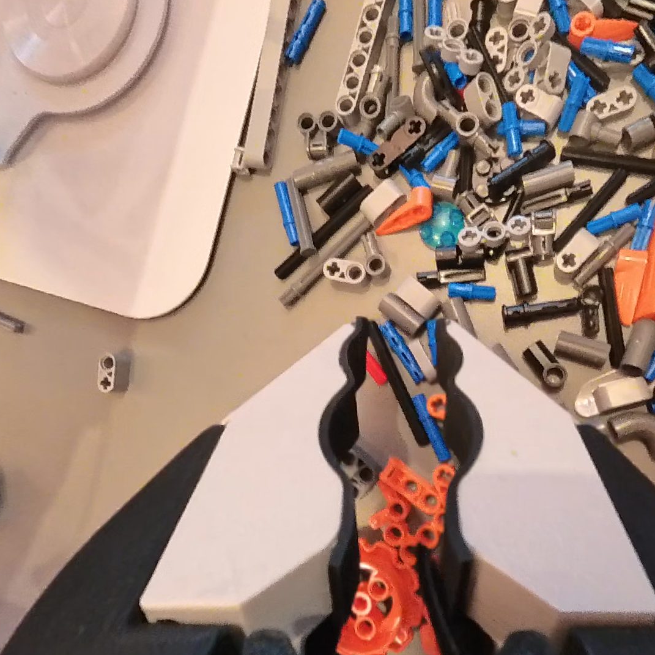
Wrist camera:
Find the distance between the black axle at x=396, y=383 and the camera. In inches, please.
About 6.5 inches
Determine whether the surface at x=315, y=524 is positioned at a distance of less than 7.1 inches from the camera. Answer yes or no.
Yes
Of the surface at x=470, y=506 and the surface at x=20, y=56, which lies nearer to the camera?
The surface at x=470, y=506
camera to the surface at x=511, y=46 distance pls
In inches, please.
About 6.6 inches
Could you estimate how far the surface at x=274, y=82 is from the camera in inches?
About 7.7 inches
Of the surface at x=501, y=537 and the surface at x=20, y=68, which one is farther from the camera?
The surface at x=20, y=68
